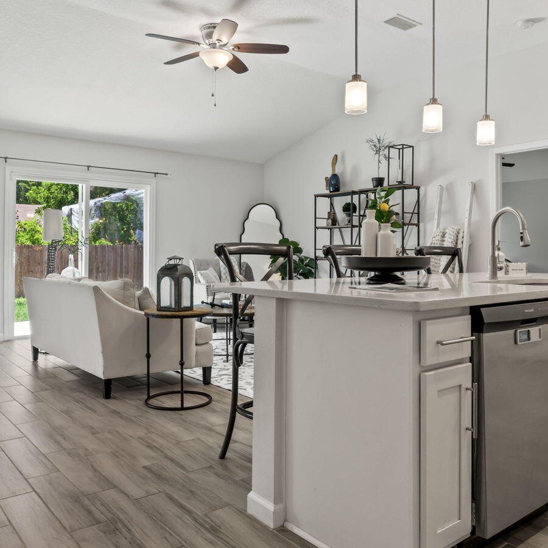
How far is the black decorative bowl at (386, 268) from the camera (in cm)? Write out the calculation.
Endpoints: (343, 264), (429, 264)
True span ~ 33.4 cm
Apparent span = 429 - 343 = 86 px
Focal length ~ 560 px
Distance = focal length * true span / apparent span = 560 * 33.4 / 86 = 217.5 cm
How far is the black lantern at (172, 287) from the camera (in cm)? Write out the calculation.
Endpoints: (175, 256), (175, 311)
True span ~ 38.8 cm
Apparent span = 311 - 256 = 55 px
Distance = focal length * true span / apparent span = 560 * 38.8 / 55 = 395.1 cm
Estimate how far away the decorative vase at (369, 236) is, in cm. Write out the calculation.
Endpoints: (370, 209), (368, 256)
True span ~ 19.0 cm
Apparent span = sqrt((370 - 368)**2 + (256 - 209)**2) = 47 px
Distance = focal length * true span / apparent span = 560 * 19.0 / 47 = 226.4 cm
